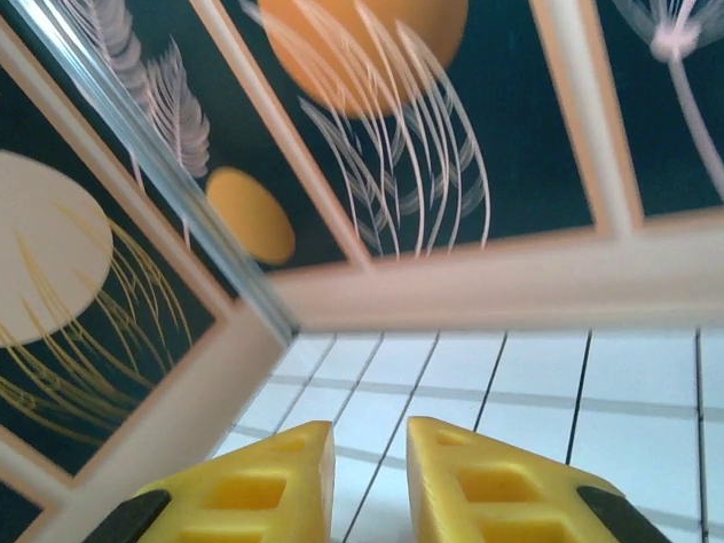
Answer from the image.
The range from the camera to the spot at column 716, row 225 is 42.0 cm.
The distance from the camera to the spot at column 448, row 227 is 56.9 cm.
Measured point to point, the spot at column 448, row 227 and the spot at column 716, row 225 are 26.8 cm apart.
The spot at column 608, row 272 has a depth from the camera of 50.3 cm.
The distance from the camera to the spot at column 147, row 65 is 62.4 cm.
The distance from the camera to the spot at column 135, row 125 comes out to 69.7 cm.
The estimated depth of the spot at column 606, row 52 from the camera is 37.4 cm.
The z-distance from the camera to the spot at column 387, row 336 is 70.2 cm.
